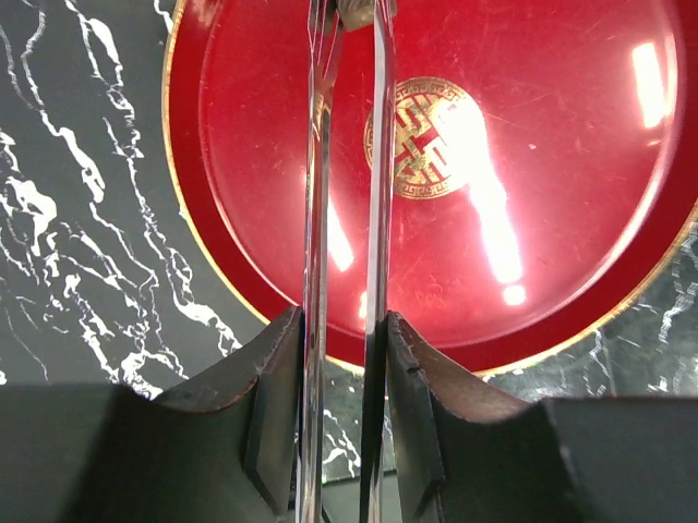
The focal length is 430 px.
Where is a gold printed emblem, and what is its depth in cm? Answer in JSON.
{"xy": [425, 98], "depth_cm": 24.4}
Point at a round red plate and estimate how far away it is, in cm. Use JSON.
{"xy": [546, 187], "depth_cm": 25.1}
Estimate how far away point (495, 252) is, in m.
0.268
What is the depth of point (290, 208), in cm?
27.8
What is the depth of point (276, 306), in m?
0.288
